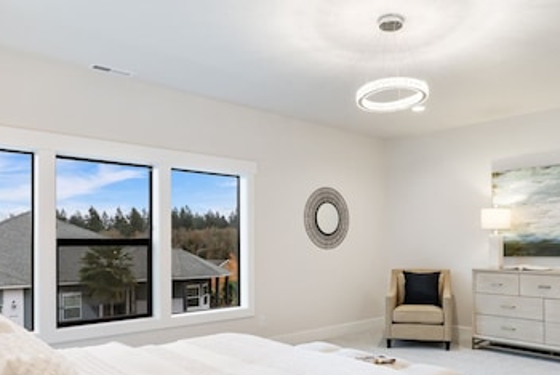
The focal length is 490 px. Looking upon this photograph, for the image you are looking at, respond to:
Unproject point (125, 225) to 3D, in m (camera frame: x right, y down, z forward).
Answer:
(-1.39, 0.37, 4.69)

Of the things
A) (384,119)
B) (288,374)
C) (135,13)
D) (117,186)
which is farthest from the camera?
(384,119)

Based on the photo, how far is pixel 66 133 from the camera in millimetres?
4285

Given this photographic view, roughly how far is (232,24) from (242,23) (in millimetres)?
73

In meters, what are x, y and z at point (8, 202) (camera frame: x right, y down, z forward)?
(-2.11, 0.15, 4.16)

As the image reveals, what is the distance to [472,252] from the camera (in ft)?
18.4

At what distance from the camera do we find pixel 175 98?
16.1 feet

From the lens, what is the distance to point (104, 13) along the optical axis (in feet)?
11.0

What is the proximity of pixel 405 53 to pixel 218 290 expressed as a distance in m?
3.03

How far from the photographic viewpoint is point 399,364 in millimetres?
2545

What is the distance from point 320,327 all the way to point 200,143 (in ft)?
8.37

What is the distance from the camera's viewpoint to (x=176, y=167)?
16.0ft

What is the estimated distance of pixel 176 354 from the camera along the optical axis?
241 cm

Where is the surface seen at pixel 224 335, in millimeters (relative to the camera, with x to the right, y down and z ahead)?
(-319, 888, 2878)

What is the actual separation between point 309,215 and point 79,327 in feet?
8.94

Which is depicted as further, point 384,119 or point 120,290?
point 384,119

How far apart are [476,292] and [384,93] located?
2394mm

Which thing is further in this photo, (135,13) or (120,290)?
(120,290)

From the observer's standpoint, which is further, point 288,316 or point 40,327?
point 288,316

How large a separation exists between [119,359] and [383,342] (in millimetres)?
3732

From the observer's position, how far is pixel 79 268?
440 cm

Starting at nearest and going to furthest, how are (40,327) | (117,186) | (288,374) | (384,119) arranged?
(288,374), (40,327), (117,186), (384,119)

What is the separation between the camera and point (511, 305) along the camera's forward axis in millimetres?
4739
